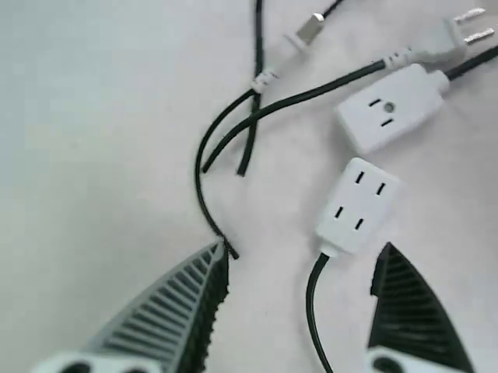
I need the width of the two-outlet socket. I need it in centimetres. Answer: approximately 3.0 cm
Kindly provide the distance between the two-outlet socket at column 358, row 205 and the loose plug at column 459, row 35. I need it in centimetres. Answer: approximately 10.0 cm
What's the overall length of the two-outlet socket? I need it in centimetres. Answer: approximately 4.9 cm
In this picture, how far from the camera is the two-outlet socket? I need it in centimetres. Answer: approximately 19.3 cm
